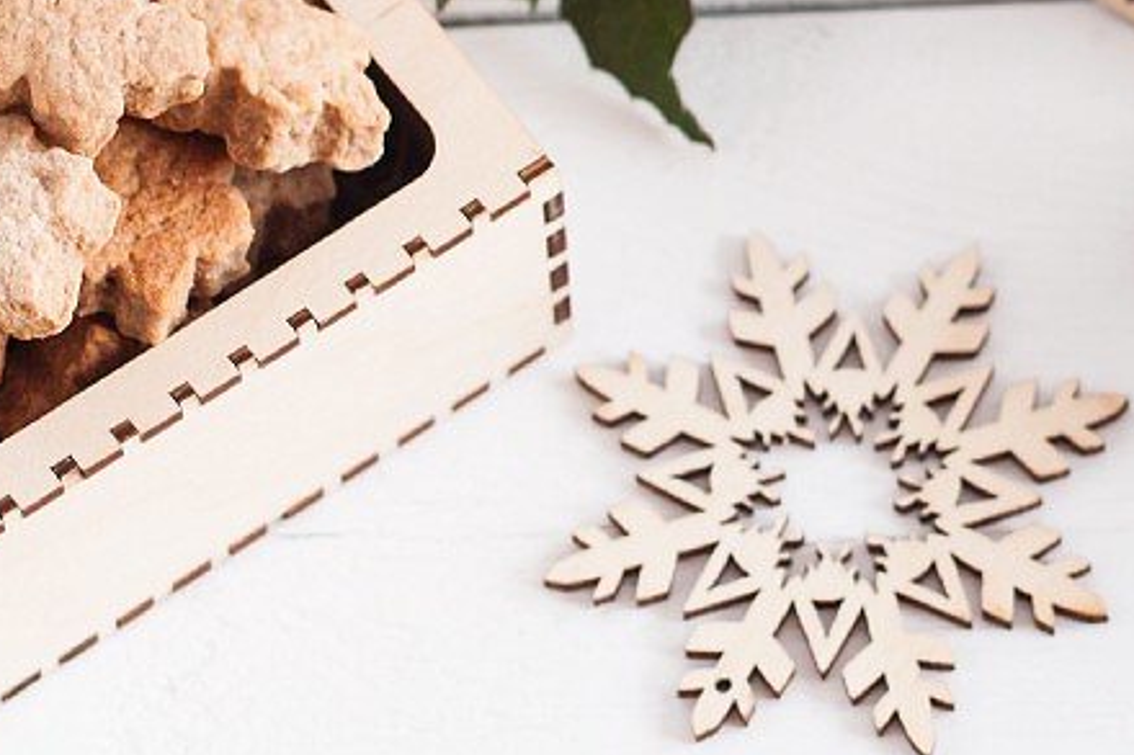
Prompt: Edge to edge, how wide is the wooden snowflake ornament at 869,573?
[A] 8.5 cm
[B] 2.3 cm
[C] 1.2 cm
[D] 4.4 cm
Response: [A] 8.5 cm

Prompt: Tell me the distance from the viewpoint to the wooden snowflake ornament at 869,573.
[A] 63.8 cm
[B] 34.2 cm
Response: [A] 63.8 cm

